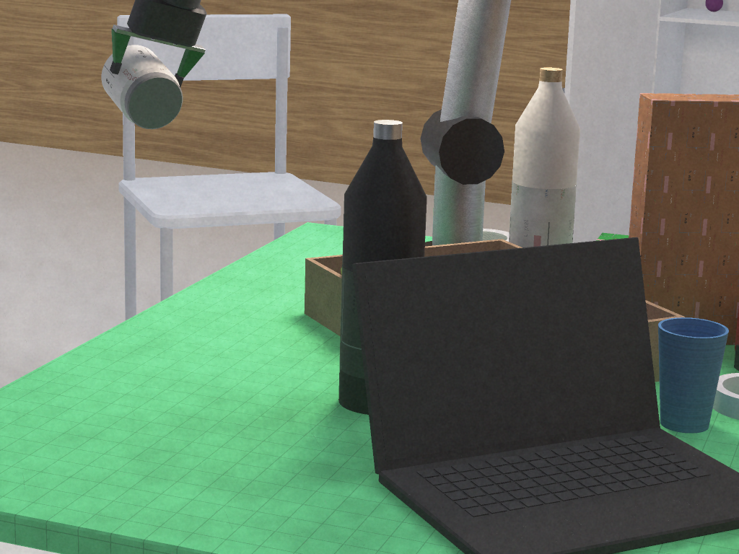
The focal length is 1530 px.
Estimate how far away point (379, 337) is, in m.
1.475
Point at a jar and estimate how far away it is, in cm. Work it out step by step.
Location: (143, 88)
Edges: (119, 108), (165, 66)
Apparent span = √((165 - 119)² + (108 - 66)²) = 62 px
True span ≈ 8.2 cm
Depth = focal length · true span / apparent span = 1530 · 8.2 / 62 = 202.4 cm
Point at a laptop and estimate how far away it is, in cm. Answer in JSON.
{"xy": [529, 402], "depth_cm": 154.0}
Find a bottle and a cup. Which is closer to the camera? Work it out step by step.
Bottle: at (545, 167), depth ≈ 205.6 cm
Cup: at (689, 371), depth ≈ 159.9 cm
Compare the depths: 159.9 < 205.6
Closer to the camera: cup
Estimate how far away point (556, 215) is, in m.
2.075
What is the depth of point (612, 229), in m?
3.484
